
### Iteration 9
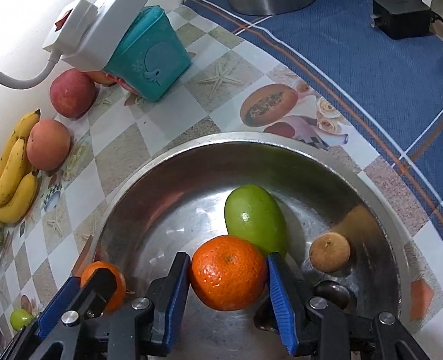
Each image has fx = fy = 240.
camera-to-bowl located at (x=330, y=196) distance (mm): 135
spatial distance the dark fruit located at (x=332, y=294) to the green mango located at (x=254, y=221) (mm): 65
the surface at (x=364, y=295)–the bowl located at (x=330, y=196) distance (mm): 69
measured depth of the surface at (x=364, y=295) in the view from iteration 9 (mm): 117
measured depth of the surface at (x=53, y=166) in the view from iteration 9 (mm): 272

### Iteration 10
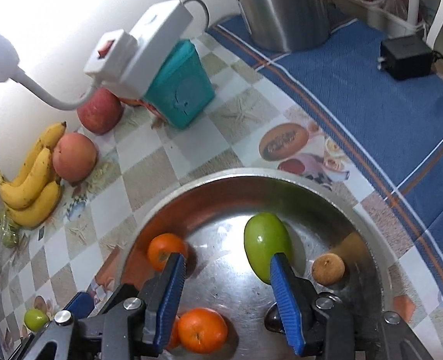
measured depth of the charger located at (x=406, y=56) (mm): 181
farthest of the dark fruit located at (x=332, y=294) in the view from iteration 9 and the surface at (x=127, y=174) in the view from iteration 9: surface at (x=127, y=174) in the view from iteration 9
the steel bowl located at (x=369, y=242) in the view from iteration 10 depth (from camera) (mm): 137
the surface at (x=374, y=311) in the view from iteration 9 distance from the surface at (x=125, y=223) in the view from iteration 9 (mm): 193
